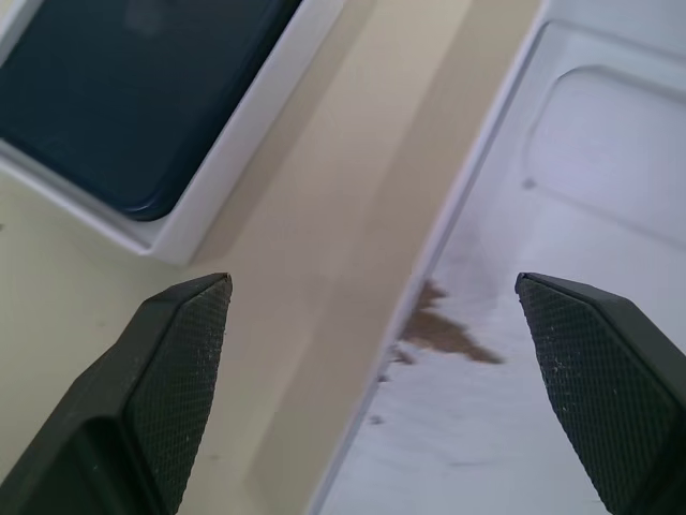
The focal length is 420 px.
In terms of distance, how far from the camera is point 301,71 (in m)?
0.163

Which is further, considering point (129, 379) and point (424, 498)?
point (424, 498)

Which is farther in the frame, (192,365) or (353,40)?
(353,40)

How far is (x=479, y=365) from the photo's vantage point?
13.3 centimetres

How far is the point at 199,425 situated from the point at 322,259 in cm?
8.2

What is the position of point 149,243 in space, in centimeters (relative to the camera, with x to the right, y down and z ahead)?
(-6.0, -0.4, 13.4)

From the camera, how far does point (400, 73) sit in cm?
15.9

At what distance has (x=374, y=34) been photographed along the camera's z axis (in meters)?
0.163

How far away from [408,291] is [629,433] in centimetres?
8.3

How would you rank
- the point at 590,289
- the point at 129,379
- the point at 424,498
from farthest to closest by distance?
the point at 424,498 > the point at 590,289 > the point at 129,379

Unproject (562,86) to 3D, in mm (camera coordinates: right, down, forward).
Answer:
(78, -59, 145)

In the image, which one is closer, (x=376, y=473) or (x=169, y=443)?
(x=169, y=443)

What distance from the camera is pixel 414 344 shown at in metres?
0.140

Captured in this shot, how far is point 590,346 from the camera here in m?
0.075

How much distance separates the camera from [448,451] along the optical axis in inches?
5.13

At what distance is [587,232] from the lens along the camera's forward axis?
134 millimetres

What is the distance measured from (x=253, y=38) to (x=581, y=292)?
120 mm

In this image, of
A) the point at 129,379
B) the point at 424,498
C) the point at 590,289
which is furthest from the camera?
the point at 424,498

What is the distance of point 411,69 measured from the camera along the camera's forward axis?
159mm

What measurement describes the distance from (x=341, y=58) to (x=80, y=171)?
4.04 inches

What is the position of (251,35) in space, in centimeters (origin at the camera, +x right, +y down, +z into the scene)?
(-2.8, -7.1, 13.6)

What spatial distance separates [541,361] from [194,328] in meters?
0.075

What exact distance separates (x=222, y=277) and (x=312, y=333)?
5.6 cm
